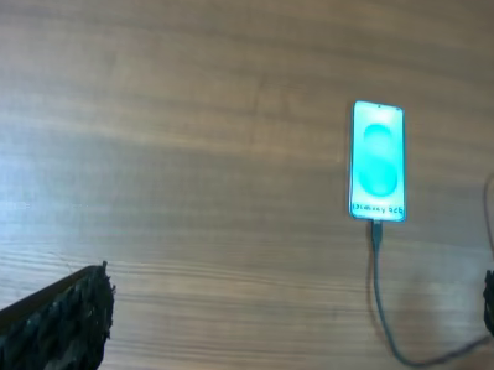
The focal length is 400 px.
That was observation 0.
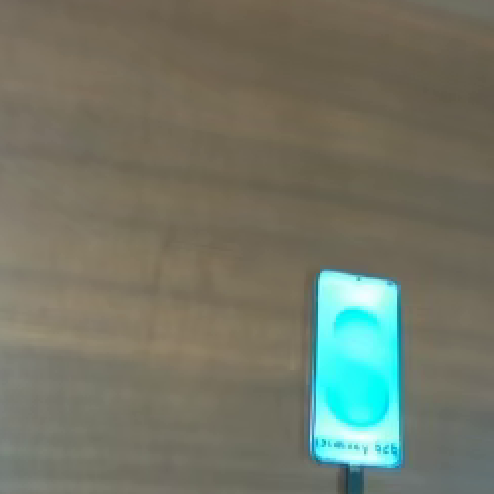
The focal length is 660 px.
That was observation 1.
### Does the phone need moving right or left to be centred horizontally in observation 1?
left

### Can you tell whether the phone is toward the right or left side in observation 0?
right

